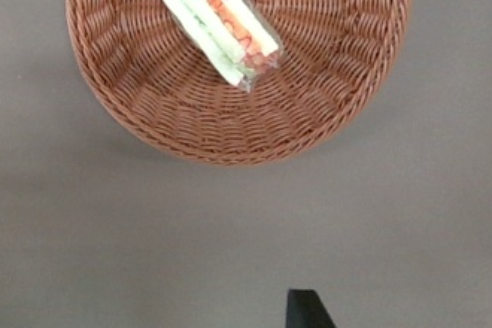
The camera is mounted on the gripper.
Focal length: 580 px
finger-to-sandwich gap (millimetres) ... 326
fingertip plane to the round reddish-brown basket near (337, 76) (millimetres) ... 382
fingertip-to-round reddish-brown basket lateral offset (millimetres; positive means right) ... +176
